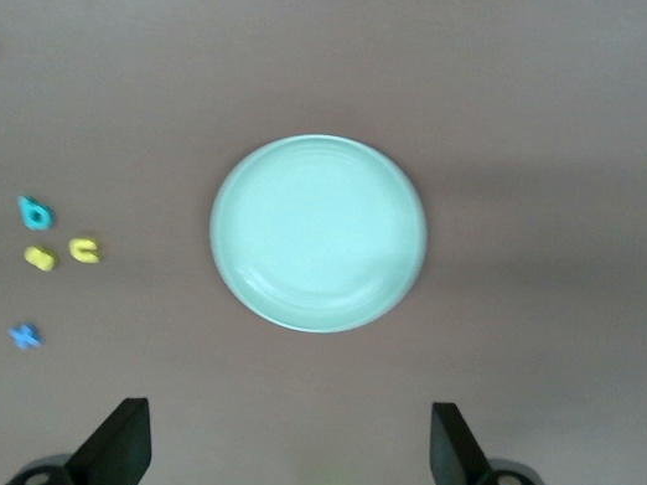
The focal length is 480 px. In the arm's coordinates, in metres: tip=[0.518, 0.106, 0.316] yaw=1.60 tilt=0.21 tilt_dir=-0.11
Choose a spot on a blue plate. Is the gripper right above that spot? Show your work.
Blue plate: pixel (319, 220)
Going straight down, the gripper lands at: (320, 196)
Gap right in the picture ≈ -0.003 m
Gap up in the picture ≈ -0.024 m
Picture right, in the arm's axes = (cos(yaw), sin(yaw)) = (cos(1.60), sin(1.60)) = (-0.029, 1.000)
Picture up, in the arm's axes = (-sin(yaw), cos(yaw)) = (-1.000, -0.029)
Move = gap right × picture right + gap up × picture up = -0.003 × (-0.029, 1.000) + (-0.024) × (-1.000, -0.029) = (0.024, -0.002) m
Target = tip + move = (0.518, 0.106) + (0.024, -0.002) = (0.542, 0.104) m
Distance to move = √(0.024² + (-0.002)²) = 0.024 m
Lined up (within 0.02 m)? 0.024 ≥ 0.02, so no
